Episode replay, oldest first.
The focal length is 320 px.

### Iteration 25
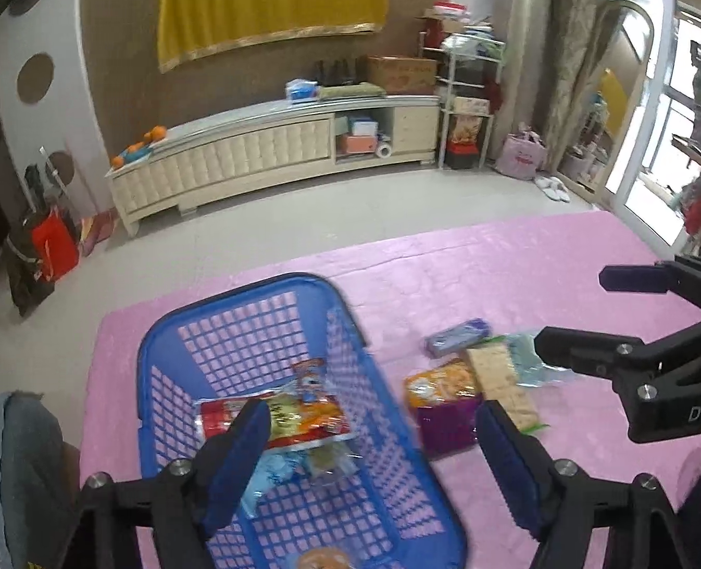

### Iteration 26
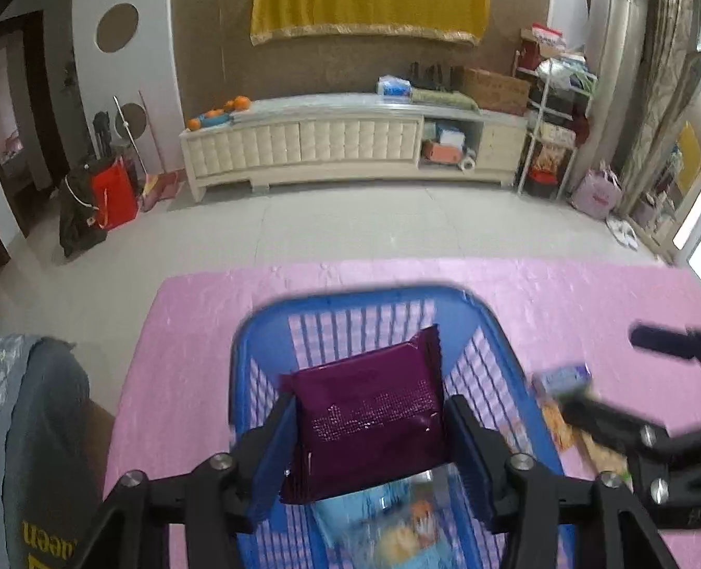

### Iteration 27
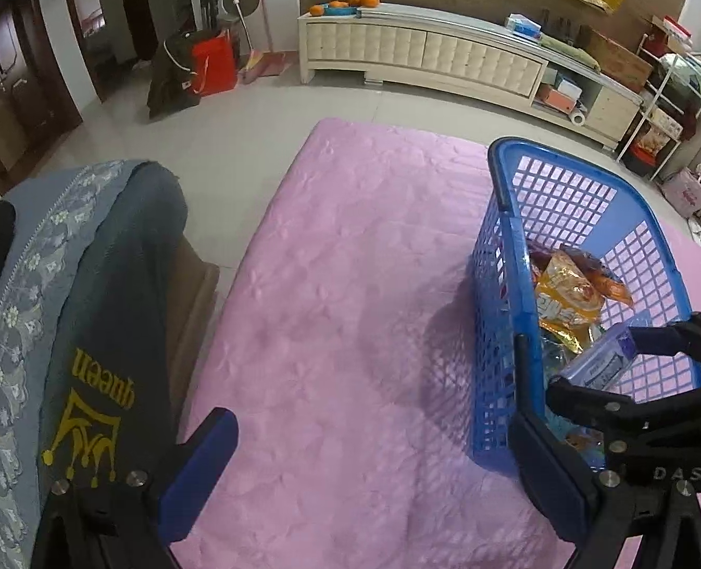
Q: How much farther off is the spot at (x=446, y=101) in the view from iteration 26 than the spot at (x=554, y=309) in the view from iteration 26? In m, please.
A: 0.876 m.
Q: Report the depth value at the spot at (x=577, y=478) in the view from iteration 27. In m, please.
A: 0.055 m.
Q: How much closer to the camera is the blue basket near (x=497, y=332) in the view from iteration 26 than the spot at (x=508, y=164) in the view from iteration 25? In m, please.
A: 1.396 m.
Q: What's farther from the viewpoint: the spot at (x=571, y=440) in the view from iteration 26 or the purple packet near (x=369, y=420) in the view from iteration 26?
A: The spot at (x=571, y=440) in the view from iteration 26.
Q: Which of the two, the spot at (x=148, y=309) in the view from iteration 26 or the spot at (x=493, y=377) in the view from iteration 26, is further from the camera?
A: The spot at (x=148, y=309) in the view from iteration 26.
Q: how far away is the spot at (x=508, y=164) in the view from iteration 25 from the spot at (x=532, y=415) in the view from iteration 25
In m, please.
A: 1.724 m.
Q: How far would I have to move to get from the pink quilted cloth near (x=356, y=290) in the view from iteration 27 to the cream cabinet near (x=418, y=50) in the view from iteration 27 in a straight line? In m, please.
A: 1.355 m.
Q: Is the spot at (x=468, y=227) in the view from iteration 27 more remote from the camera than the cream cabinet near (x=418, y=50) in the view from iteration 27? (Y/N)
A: N.
